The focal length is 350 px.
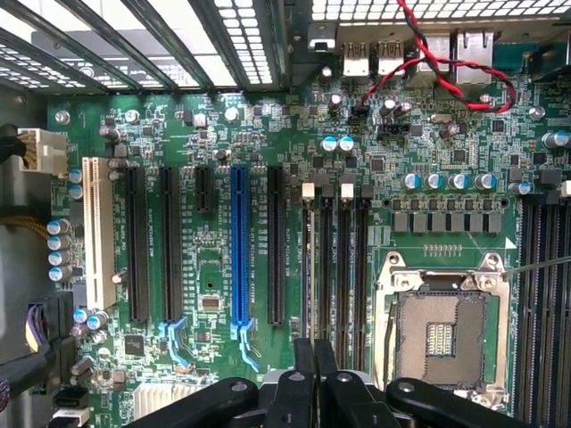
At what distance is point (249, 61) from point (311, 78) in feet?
0.174

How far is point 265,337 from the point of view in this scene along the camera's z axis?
0.688ft

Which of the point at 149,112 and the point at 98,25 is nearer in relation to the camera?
the point at 98,25

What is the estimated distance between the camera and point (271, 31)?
0.421 ft

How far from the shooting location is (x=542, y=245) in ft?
0.650

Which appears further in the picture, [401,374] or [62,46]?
[401,374]

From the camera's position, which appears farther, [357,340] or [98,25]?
[357,340]

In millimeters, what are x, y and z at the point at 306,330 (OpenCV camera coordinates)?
(13, 67, 208)

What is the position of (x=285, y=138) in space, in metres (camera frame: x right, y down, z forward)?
(0.001, -0.046, 0.202)

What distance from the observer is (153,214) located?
20.8 cm

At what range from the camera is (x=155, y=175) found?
0.206 meters

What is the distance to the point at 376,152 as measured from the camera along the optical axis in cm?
20.0

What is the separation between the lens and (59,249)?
0.205 meters

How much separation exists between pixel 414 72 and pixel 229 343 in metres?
0.182

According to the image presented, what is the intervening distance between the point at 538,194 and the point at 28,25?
243 mm

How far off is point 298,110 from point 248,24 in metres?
0.082

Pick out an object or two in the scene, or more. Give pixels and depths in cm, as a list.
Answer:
- processor socket (442,334): 20.3 cm

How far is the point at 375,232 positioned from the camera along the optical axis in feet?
0.665
